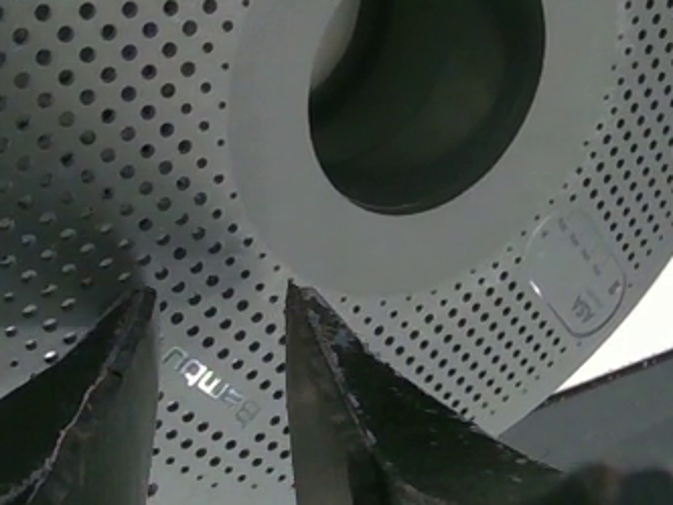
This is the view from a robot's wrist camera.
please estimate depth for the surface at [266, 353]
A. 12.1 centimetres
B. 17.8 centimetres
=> B
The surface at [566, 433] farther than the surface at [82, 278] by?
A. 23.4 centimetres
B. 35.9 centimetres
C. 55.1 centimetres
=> A
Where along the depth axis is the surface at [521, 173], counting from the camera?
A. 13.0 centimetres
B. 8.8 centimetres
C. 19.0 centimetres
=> C
